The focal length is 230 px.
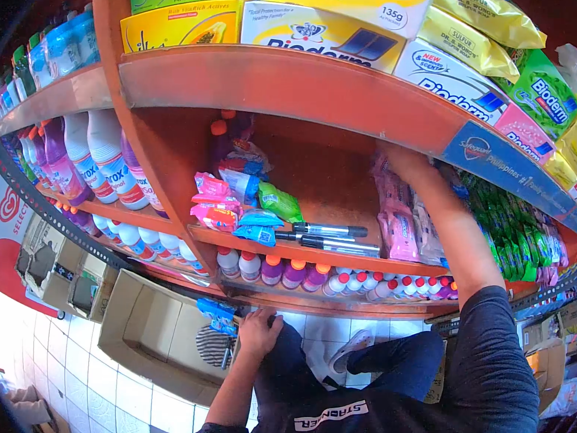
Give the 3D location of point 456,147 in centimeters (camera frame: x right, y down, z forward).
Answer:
(13.1, -5.6, 13.8)

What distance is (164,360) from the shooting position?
2.290ft

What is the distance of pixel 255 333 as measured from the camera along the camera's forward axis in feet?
1.411

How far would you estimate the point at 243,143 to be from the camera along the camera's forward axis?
1.216 feet

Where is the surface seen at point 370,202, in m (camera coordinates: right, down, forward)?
(0.167, -0.028, 0.440)

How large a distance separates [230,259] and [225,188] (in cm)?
25.6

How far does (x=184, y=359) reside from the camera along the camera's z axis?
2.338ft

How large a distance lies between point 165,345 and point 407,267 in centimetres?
94.8

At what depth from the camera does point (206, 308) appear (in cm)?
59.3

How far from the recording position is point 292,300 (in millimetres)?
881

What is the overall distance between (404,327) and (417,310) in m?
0.107

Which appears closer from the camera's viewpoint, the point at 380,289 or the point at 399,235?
the point at 399,235

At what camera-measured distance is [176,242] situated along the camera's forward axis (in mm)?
474

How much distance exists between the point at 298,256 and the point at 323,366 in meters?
0.613

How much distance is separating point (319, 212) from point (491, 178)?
12.50 inches

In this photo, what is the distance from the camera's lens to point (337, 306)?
883 mm

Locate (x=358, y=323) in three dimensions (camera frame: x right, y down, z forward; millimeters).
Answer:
(301, 475, 890)

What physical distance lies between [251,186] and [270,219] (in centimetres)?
5.7

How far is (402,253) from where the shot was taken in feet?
1.138
